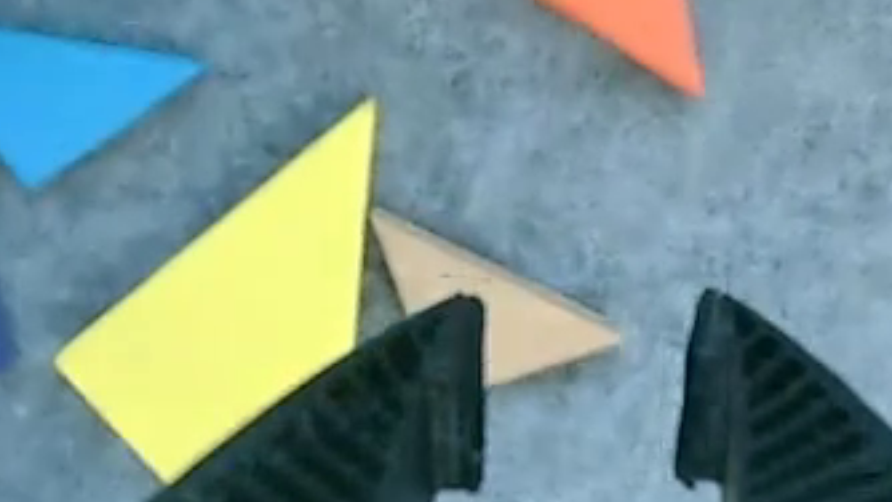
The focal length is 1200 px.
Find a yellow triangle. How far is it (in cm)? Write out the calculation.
Pixel: (247, 313)
Edges: (111, 426), (365, 218)
Size in pixels = √((365 − 111)² + (426 − 218)²) = 328 px
Real size ≈ 5.5 cm
Distance from the camera = focal length × real size / size in pixels = 1200 × 5.5 / 328 = 20.1 cm
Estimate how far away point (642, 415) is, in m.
0.218
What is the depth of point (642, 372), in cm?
21.7
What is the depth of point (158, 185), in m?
0.206
